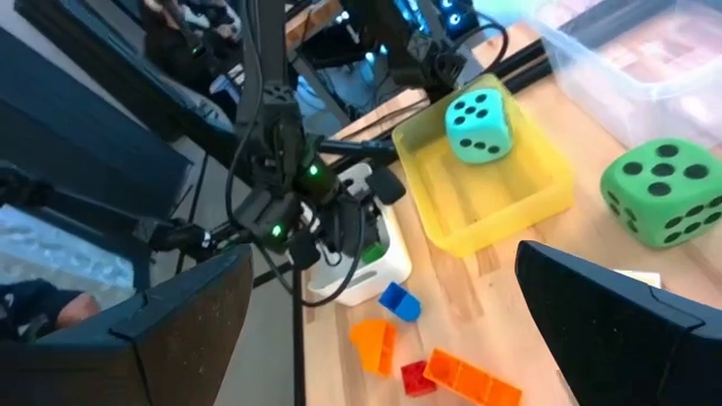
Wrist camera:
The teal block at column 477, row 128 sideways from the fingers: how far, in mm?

152 mm to the right, more or less.

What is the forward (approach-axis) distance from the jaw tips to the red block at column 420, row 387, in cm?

Looks like 22.0 cm.

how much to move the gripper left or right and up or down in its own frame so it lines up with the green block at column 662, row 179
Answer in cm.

Shift 27.3 cm to the right and 4.6 cm down.

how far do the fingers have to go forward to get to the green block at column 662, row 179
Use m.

0.231 m or so.

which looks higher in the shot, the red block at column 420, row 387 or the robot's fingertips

The robot's fingertips are higher in the shot.

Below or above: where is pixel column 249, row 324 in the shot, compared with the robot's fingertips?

In the shot, pixel column 249, row 324 is below the robot's fingertips.

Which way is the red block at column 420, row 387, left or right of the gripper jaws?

It's right for the red block at column 420, row 387.

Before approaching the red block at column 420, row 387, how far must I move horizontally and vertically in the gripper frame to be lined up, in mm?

In the tool frame, pointing the fingers straight at the red block at column 420, row 387 calls for a shift of 58 mm to the right and 290 mm down.

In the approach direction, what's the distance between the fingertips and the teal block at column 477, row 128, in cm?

Something like 41.6 cm.

